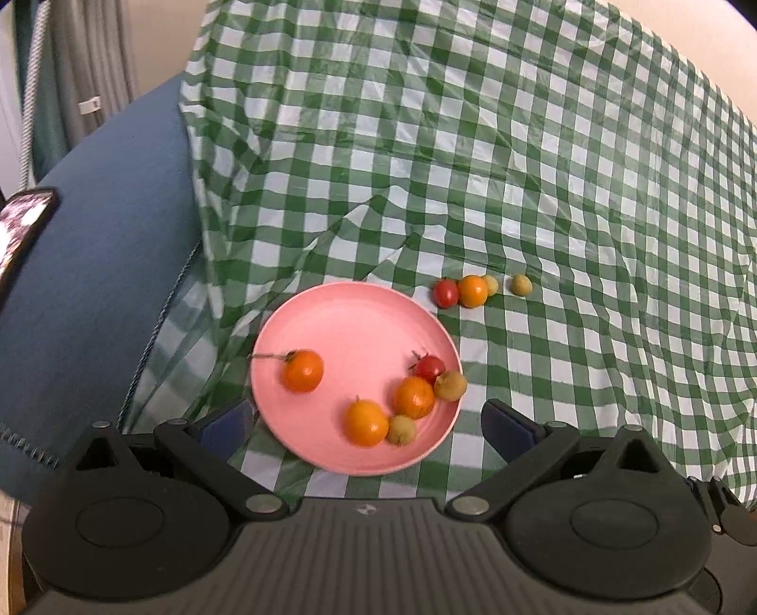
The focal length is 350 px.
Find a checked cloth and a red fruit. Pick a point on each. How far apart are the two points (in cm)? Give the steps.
Checked cloth: pixel (567, 189), depth ≈ 49.9 cm
Red fruit: pixel (446, 293), depth ≈ 40.5 cm
Difference across the image ≈ 30.7 cm
Depth difference = 49.9 − 40.5 = 9.4 cm
Total distance = √(difference across the image² + depth difference²) = √(30.7² + 9.4²) = 32.1 cm
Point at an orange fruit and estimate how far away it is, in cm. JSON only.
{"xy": [472, 291], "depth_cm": 40.5}
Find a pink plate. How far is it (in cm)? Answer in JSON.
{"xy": [360, 316], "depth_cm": 37.0}
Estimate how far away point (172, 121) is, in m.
0.304
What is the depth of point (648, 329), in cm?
44.7
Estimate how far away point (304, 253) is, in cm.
39.4
